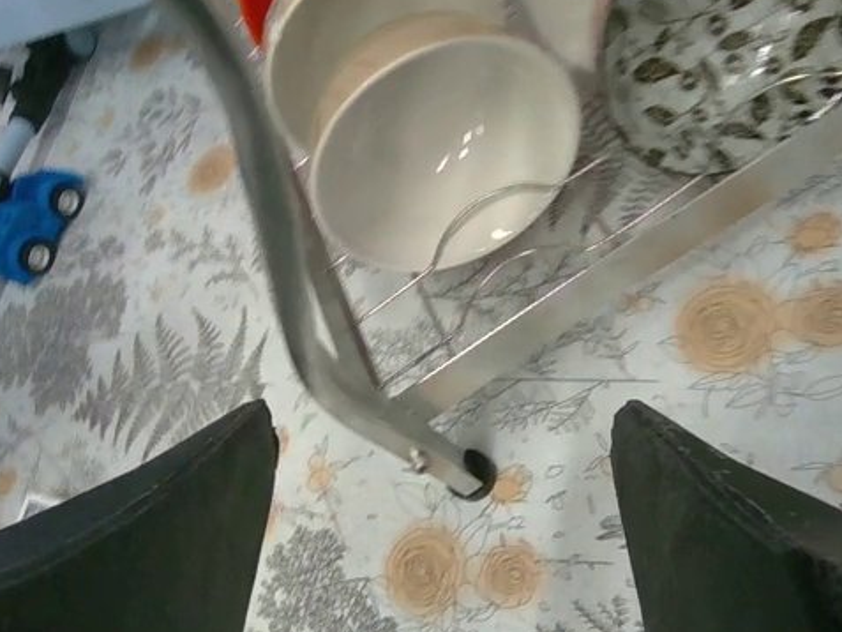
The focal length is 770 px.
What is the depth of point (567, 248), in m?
0.381
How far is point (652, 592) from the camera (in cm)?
12.2
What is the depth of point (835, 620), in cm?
6.4
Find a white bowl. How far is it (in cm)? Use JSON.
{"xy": [456, 129], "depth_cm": 32.9}
